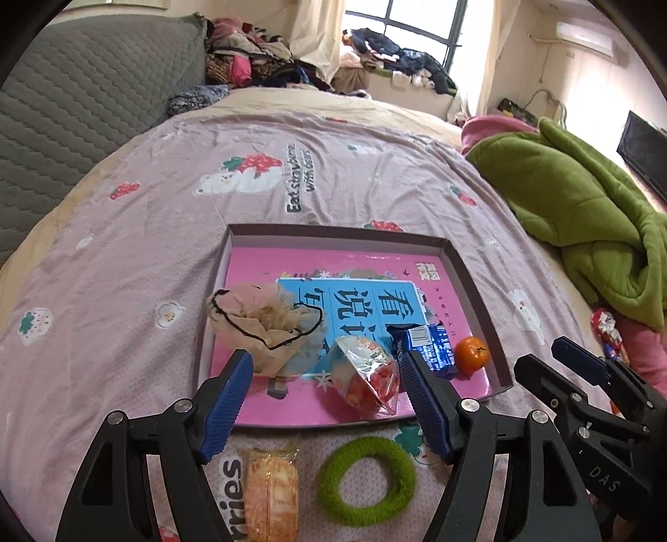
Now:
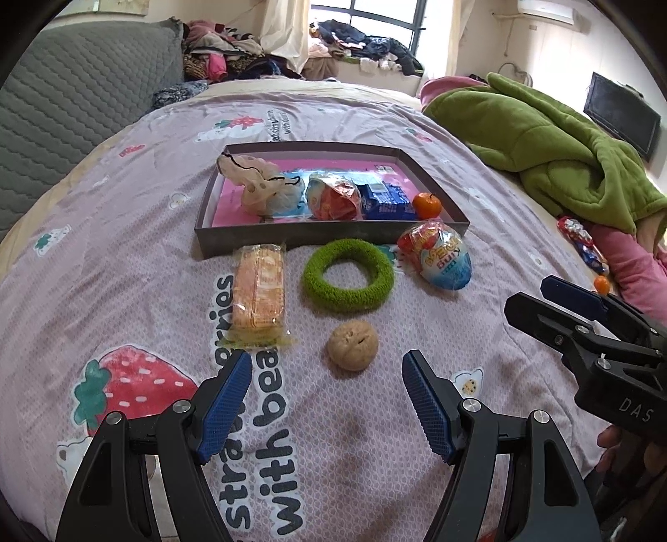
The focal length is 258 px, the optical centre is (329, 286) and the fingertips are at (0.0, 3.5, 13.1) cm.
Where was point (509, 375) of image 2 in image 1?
out of view
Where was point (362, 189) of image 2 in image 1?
[399, 343]
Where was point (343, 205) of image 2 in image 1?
[374, 410]
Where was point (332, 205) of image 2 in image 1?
[361, 400]
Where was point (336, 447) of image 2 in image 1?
out of view
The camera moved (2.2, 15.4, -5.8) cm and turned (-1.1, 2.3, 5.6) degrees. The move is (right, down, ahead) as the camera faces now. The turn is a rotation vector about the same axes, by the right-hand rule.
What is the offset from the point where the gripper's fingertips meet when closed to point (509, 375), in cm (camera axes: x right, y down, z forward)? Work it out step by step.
Same point in image 1: out of view, so can't triangulate
Depth by eye ≈ 17.1 cm
Right of the camera ≈ 15.4 cm
Down from the camera ≈ 7.6 cm
From the fingertips = (right, down, depth) - fingertips = (15.4, 7.6, 17.1) - (0.0, 3.5, 13.1) = (15.4, 4.1, 4.0) cm
If I closed now, would that point be between the fingertips? no
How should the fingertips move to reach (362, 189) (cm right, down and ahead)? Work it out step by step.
Same point in image 1: (399, 343)
Lens distortion: small
With the camera's turn undone = (399, 343) rotated by (1.1, -2.3, -5.6) degrees = (393, 331)
Shift in y = 331 - 189 = 142 px
Pixels from centre = 331 - 286 = 45 px
Depth = (focal length * move down - pixels from centre * move ahead) / shift = (258 * 15.4 - 45 * (-5.8)) / 142 = (3973.2 - (-261)) / 142 = 4234.2 / 142 = 29.8 cm
Right of the camera ≈ 4.0 cm
Down from the camera ≈ -11.7 cm
From the fingertips = (right, down, depth) - fingertips = (4.0, -11.7, 29.8) - (0.0, 3.5, 13.1) = (4.0, -15.2, 16.7) cm
If I closed now, would that point be between the fingertips? no
